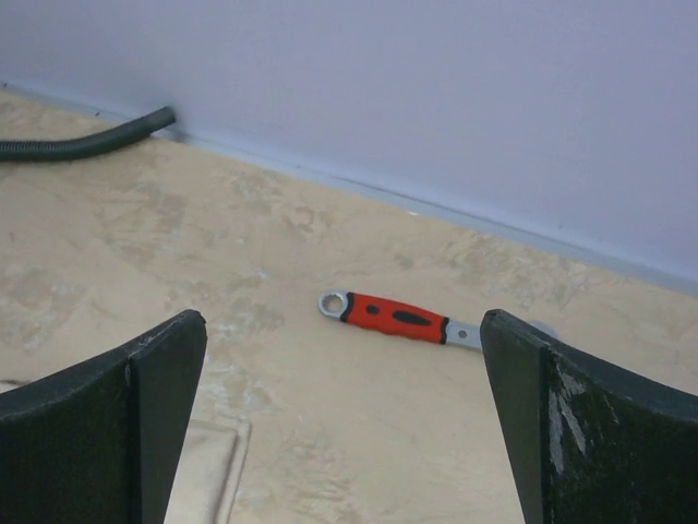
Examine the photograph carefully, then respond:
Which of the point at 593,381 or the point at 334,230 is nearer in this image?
the point at 593,381

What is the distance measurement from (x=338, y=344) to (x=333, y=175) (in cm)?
21.9

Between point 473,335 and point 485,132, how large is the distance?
0.681ft

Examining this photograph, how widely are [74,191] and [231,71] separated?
0.758 ft

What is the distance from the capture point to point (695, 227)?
1.639 feet

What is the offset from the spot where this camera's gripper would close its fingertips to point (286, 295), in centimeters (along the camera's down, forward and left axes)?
(1.8, 35.3, 6.4)

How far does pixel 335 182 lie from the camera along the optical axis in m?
0.584

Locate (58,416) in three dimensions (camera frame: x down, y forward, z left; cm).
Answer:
(2.4, 7.4, 4.6)

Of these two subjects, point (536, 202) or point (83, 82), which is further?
point (83, 82)

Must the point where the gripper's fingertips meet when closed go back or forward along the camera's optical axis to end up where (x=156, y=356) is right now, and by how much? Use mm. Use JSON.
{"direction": "back", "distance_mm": 39}

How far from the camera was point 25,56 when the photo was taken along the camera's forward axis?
0.604m

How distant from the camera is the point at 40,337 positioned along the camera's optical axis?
0.459 m

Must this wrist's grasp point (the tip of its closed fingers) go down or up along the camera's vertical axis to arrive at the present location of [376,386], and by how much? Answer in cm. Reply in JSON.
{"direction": "down", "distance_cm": 10.4}

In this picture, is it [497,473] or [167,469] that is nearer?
[167,469]

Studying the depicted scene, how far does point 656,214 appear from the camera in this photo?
502mm

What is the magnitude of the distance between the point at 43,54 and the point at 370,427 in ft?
1.962

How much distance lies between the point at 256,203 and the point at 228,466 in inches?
11.36

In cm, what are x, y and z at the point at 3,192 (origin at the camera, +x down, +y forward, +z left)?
(-8.0, 54.1, 39.8)

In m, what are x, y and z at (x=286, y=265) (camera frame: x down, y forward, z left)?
(0.004, 0.520, 0.069)

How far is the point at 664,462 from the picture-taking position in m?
0.064

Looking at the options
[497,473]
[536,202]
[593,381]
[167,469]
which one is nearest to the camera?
[593,381]

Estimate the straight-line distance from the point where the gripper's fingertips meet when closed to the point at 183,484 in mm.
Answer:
336

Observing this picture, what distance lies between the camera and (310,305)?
1.635ft

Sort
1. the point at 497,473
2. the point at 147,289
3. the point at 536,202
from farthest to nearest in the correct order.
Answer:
the point at 536,202, the point at 147,289, the point at 497,473

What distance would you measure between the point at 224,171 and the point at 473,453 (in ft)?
1.372

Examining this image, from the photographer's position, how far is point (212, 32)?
19.23 inches

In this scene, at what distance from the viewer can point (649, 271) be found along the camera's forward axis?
1.811ft
